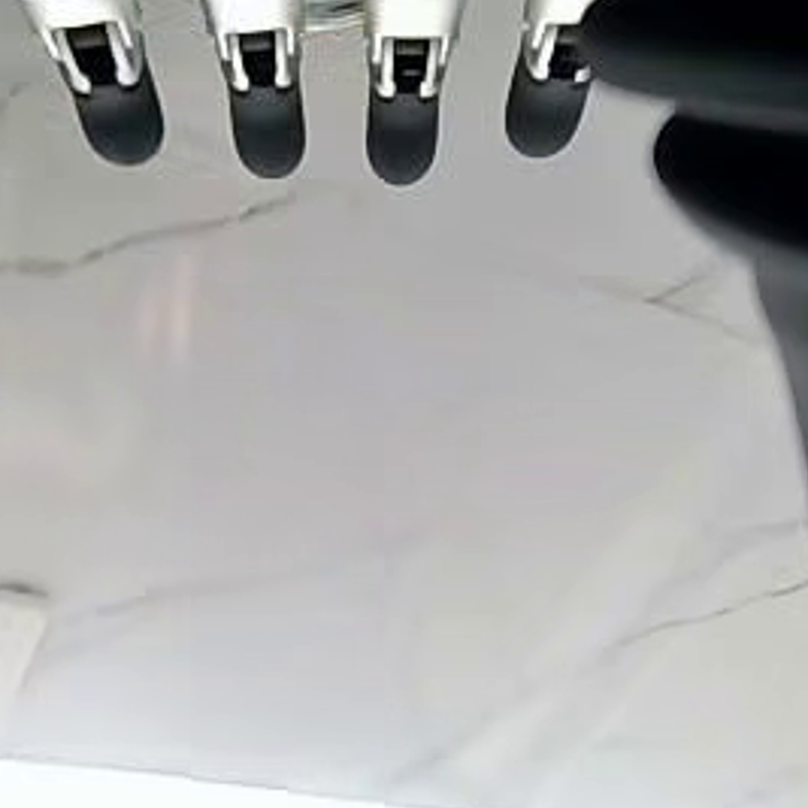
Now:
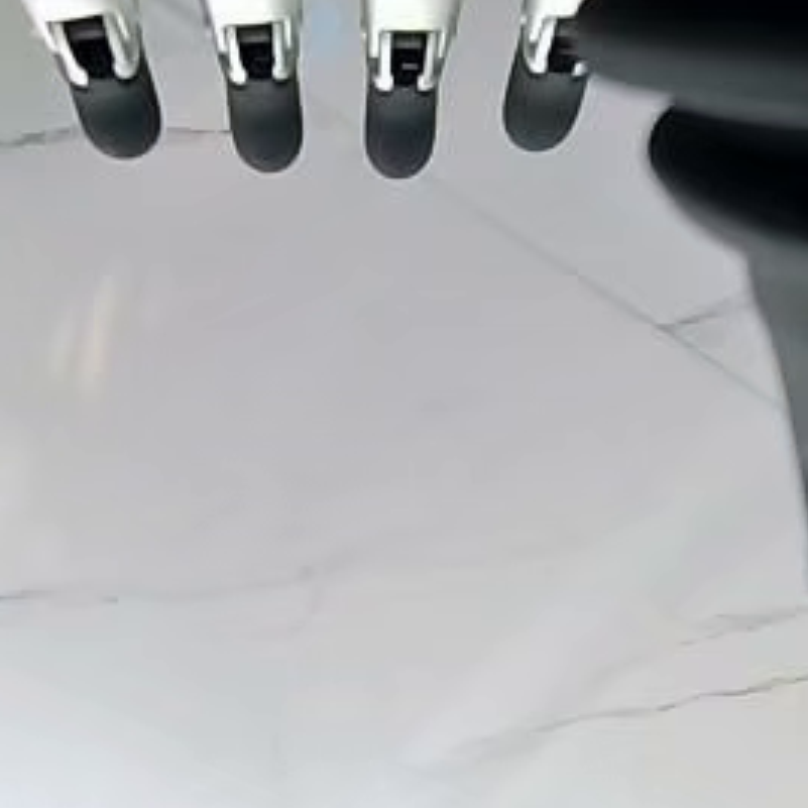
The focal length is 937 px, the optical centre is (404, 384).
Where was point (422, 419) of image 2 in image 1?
[449, 411]
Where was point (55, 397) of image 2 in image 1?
[151, 442]
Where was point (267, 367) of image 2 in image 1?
[314, 391]
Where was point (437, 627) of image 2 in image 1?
[495, 575]
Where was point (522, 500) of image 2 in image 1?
[547, 463]
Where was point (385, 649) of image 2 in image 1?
[455, 598]
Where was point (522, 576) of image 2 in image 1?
[559, 524]
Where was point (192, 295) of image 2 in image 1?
[242, 346]
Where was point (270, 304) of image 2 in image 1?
[307, 342]
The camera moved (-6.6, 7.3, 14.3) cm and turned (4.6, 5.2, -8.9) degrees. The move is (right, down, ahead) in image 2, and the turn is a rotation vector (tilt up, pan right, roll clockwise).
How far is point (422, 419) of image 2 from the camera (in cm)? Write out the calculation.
Match in image 1: (449, 411)
Lens distortion: small
Without the rotation = (449, 411) rotated by (-4.6, -5.2, 8.9) degrees = (354, 486)
Parallax in x = 354 - 422 = -68 px
Pixels from centre = 354 - 404 = -50 px
Depth = (focal length * move right - pixels from centre * move ahead) / parallax = (937 * (-6.6) - (-50) * 14.3) / (-68) = (-6184.2 - (-715)) / (-68) = -5469.2 / (-68) = 80.4 cm
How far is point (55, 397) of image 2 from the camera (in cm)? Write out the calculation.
Match in image 1: (151, 442)
Lens distortion: small
Without the rotation = (151, 442) rotated by (-4.6, -5.2, 8.9) degrees = (43, 472)
Parallax in y = 472 - 397 = 75 px
Pixels from centre = 472 - 384 = 88 px
Depth = (focal length * move down - pixels from centre * move ahead) / parallax = (937 * 7.3 - 88 * 14.3) / 75 = (6840.1 - 1258.4) / 75 = 5581.7 / 75 = 74.4 cm
